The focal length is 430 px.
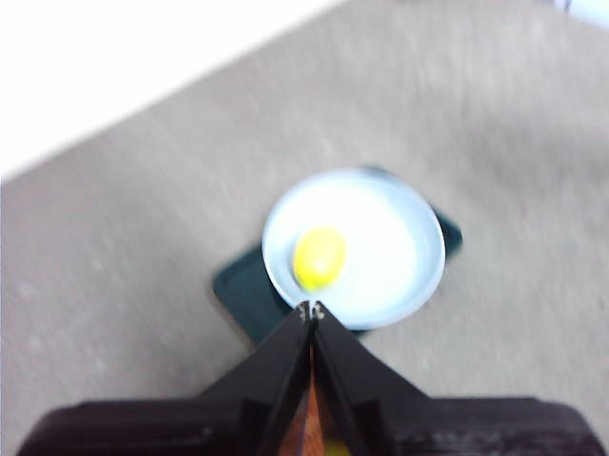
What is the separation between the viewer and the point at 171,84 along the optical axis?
720 millimetres

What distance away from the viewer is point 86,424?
53mm

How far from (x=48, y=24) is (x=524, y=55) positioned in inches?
28.06

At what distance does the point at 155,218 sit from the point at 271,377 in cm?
51.8

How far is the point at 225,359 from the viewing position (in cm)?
44.7

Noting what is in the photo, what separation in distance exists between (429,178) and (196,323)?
35.1 centimetres

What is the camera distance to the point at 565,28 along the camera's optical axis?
0.77 meters

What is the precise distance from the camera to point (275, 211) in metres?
0.56

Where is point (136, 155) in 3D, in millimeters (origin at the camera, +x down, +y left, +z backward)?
(-107, 256, -634)

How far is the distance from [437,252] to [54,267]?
1.485 feet

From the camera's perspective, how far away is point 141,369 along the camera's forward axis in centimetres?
44.5

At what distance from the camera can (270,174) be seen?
60.2 centimetres

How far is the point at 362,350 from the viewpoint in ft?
0.32

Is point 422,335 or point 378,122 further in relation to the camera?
point 378,122

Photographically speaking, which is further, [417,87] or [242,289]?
[417,87]

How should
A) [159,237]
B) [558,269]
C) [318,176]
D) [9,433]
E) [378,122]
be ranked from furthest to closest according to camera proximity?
[378,122] → [318,176] → [159,237] → [558,269] → [9,433]

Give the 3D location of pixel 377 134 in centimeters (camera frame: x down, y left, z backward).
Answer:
(-13.9, -9.7, -63.8)

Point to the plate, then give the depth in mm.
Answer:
(400,247), 510 mm
